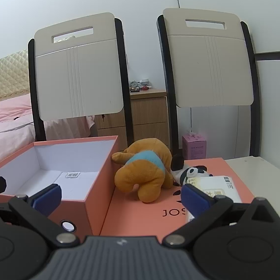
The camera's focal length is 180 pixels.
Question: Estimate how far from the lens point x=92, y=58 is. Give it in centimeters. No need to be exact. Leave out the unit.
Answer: 52

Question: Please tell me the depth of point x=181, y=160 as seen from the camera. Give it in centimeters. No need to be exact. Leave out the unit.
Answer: 39

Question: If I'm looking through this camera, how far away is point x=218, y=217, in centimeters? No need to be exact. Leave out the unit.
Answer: 7

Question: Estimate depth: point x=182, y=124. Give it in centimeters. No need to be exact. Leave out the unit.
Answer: 148

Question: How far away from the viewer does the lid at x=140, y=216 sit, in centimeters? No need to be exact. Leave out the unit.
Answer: 32

